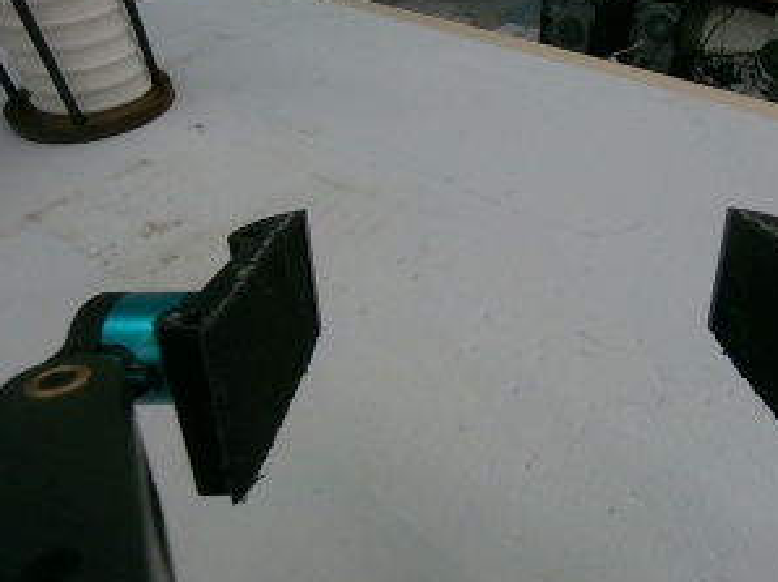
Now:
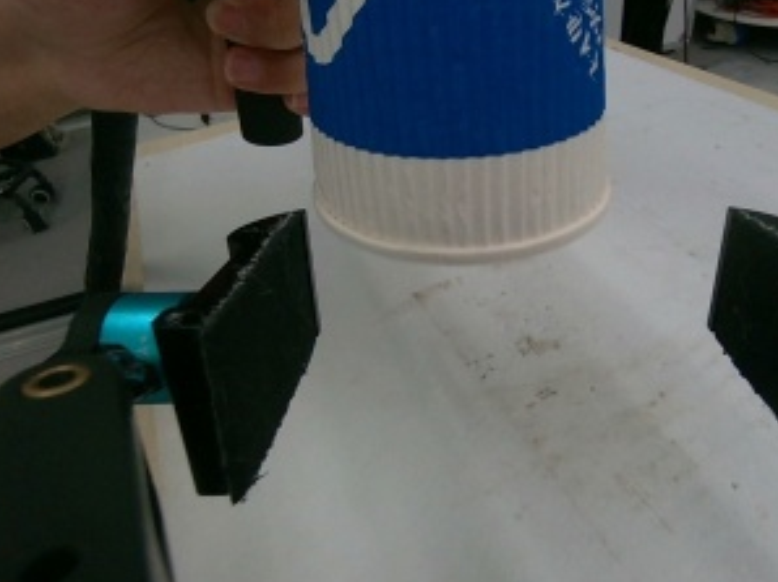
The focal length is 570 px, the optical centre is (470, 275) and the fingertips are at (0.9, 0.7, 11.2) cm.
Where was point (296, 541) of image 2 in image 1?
out of view
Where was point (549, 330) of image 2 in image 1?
[172, 213]
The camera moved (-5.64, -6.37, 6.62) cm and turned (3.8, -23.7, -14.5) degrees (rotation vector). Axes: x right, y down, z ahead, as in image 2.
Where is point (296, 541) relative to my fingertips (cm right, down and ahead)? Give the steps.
In image 1: out of view, so can't triangulate
Estimated depth ≈ 21.2 cm
Right of the camera = (x - centre x) · depth / focal length = (296 - 470) · 21.2 / 570 = -6.5 cm
Down from the camera = (y - centre y) · depth / focal length = (541 - 275) · 21.2 / 570 = 9.9 cm
From the fingertips = (right, down, depth) - fingertips = (-6.5, 9.9, 21.2) - (0.9, 0.7, 11.2) = (-7.4, 9.2, 10.0) cm
Would closing now pinch that exact spot? no
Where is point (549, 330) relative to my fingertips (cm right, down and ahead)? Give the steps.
In image 1: (172, 213)
Lens distortion: small
With the camera's turn undone = (172, 213) rotated by (-3.8, 23.7, 14.5) degrees = (447, 219)
Parallax in y = 219 - 330 = -111 px
Pixels from centre = 219 - 275 = -56 px
Depth = (focal length · move down - pixels from centre · move ahead) / parallax = (570 · (-6.37) - (-56) · 6.62) / (-111) = (-3630.9 - (-370.72)) / (-111) = -3260.18 / (-111) = 29.4 cm
Right of the camera = (x - centre x) · depth / focal length = (549 - 470) · 29.4 / 570 = 4.1 cm
Down from the camera = (y - centre y) · depth / focal length = (330 - 275) · 29.4 / 570 = 2.8 cm
From the fingertips = (right, down, depth) - fingertips = (4.1, 2.8, 29.4) - (0.9, 0.7, 11.2) = (3.2, 2.1, 18.2) cm
Would closing now pinch that exact spot? no
